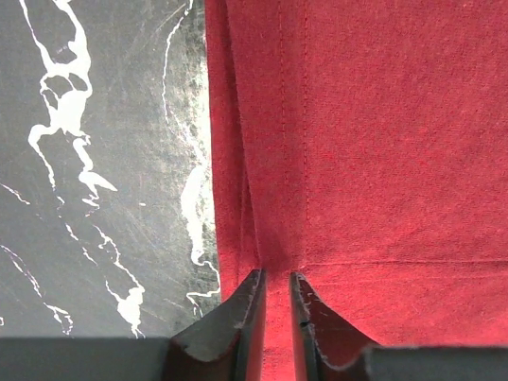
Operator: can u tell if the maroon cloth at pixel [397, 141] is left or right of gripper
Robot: right
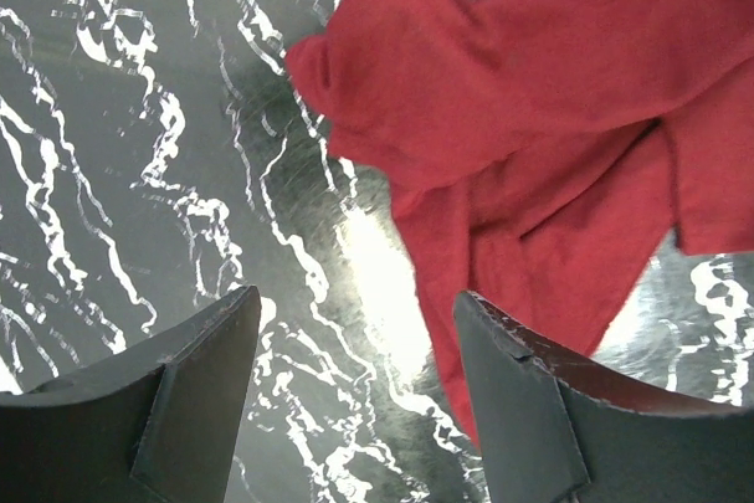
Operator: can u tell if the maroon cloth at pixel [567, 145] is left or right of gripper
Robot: right
